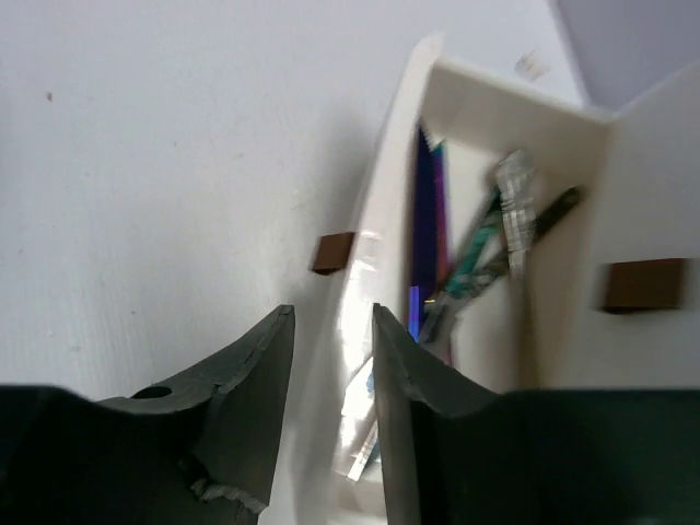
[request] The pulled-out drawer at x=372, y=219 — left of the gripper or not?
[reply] Nope
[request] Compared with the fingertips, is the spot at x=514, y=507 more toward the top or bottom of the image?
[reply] The spot at x=514, y=507 is nearer the bottom of the image than the fingertips.
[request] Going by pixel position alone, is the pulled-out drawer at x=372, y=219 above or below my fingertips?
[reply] In the photo, the pulled-out drawer at x=372, y=219 is above the fingertips.
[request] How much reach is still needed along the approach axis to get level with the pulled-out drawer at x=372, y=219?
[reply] 66 mm or so.
